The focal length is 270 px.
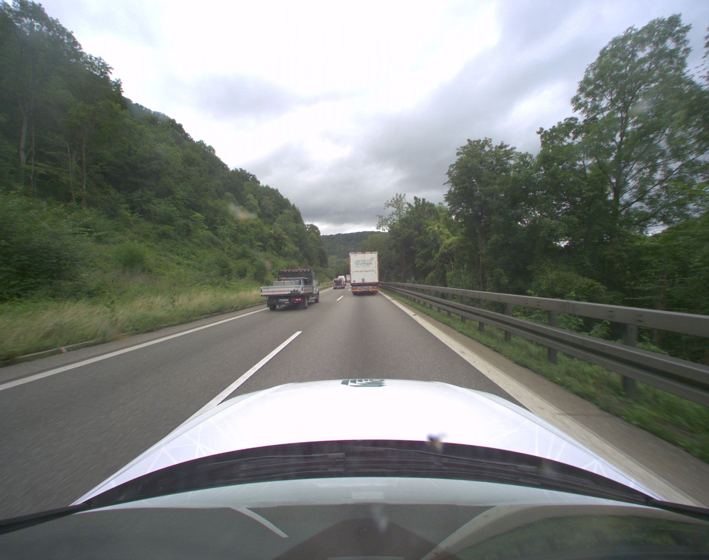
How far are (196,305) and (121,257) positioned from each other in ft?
62.1

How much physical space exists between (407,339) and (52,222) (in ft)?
49.8

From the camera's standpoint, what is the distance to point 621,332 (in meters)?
3.28

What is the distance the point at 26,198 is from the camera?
31.7 feet

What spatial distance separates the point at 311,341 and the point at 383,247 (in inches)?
2065

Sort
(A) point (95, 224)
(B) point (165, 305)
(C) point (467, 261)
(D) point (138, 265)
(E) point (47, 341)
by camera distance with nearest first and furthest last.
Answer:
1. (E) point (47, 341)
2. (B) point (165, 305)
3. (C) point (467, 261)
4. (D) point (138, 265)
5. (A) point (95, 224)

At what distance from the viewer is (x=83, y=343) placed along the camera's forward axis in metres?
6.58

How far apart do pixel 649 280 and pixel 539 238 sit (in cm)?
462

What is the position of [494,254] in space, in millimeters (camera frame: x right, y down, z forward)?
(8110, -1421, 15948)

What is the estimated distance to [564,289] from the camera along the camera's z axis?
40.4 ft

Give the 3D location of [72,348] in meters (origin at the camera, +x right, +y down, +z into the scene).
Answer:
(-6.75, 1.62, 6.24)

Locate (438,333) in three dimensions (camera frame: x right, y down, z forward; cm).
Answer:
(219, 150, 735)

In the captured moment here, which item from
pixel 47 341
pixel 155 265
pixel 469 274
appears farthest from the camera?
pixel 155 265

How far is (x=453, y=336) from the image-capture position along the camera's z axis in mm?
6931

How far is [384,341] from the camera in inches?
254

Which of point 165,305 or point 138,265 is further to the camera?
point 138,265

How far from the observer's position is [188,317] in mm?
10574

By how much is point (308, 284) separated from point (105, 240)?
3439cm

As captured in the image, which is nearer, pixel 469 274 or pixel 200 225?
pixel 469 274

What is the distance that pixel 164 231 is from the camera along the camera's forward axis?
52491 millimetres

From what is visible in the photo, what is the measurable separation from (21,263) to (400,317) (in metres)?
14.1

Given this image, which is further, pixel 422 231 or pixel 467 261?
pixel 422 231

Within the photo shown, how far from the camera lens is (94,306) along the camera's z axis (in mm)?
10425
